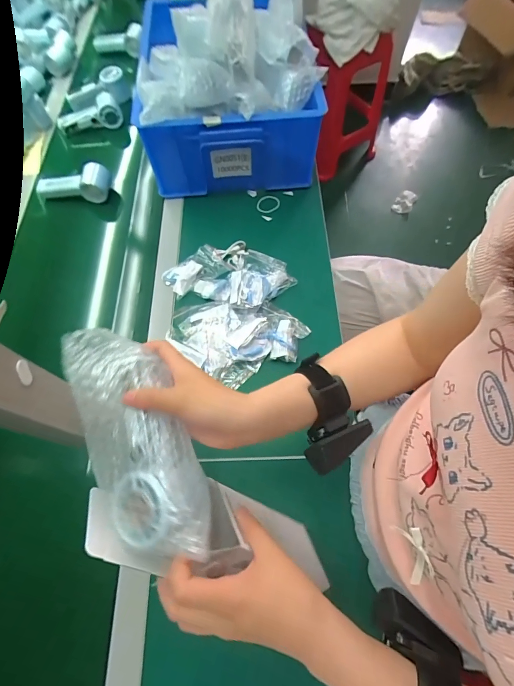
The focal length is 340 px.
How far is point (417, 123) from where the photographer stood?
6.973ft

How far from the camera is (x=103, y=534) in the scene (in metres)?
0.26

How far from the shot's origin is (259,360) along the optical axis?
564 millimetres

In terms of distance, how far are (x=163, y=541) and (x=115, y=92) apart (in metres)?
0.96

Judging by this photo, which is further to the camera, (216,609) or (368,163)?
(368,163)

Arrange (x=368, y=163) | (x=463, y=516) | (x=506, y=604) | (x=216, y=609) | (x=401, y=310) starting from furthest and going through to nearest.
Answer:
(x=368, y=163), (x=401, y=310), (x=216, y=609), (x=463, y=516), (x=506, y=604)

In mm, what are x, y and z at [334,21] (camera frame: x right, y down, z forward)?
(298, -1235, 1290)

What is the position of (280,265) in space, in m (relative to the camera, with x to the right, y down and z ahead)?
(0.044, -0.141, 0.611)

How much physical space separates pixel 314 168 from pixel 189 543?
698mm

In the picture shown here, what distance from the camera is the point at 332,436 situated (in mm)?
315

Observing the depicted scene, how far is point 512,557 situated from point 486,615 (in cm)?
3.4

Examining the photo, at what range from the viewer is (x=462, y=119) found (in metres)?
2.11

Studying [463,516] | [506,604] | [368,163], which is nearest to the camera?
[506,604]

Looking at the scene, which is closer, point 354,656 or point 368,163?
point 354,656

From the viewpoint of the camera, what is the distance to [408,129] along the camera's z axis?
212.7 cm

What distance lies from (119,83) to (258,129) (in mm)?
451

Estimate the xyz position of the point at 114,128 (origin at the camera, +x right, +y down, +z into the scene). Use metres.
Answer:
(-0.346, -0.519, 0.814)

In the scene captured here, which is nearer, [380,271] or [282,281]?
[282,281]

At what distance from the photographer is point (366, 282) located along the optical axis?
1210mm

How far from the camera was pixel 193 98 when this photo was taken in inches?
21.61

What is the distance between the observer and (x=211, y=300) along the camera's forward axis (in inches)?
23.81

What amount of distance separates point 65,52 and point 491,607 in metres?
1.32

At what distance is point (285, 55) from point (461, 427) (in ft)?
2.22
